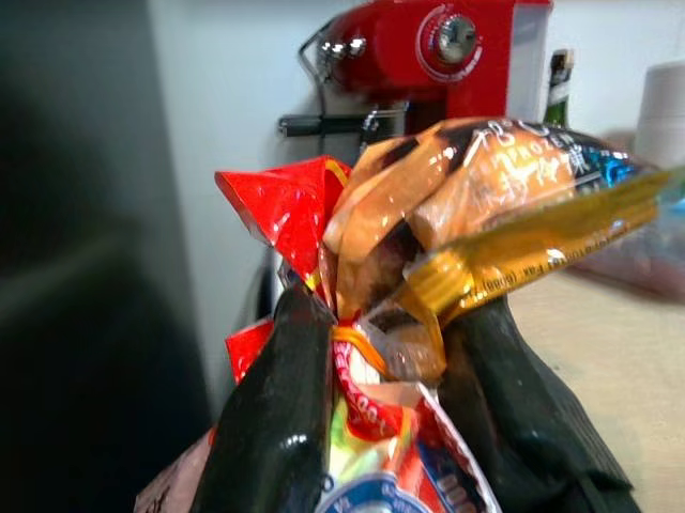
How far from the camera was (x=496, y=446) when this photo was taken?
0.199 ft

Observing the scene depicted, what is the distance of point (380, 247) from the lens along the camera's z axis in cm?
8.1

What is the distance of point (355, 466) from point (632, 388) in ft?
0.790

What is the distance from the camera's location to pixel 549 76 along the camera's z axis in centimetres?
63.9

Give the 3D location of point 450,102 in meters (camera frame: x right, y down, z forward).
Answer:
(0.118, -0.176, 0.495)

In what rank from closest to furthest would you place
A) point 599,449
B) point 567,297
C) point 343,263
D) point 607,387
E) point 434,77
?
point 599,449 → point 343,263 → point 607,387 → point 567,297 → point 434,77

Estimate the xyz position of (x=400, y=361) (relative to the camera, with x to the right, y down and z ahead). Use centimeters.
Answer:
(1.0, 1.9, 7.8)

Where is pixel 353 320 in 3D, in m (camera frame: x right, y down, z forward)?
(0.001, 0.012, 0.083)

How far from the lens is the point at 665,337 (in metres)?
0.297

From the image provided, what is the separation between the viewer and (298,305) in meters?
0.079

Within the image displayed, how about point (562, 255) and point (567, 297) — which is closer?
point (562, 255)

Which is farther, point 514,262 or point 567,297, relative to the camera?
point 567,297

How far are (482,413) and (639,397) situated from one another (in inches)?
8.89

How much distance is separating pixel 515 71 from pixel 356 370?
533 millimetres

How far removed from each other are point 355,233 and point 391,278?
0.037 ft

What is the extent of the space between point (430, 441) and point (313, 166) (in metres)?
0.069

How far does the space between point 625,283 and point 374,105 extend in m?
0.345

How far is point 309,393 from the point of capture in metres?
0.064

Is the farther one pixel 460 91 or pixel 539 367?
pixel 460 91

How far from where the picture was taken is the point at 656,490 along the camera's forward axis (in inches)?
7.90

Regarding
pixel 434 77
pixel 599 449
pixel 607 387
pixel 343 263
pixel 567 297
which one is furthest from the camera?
pixel 434 77

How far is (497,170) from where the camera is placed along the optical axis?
75mm

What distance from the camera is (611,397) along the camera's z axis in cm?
23.4
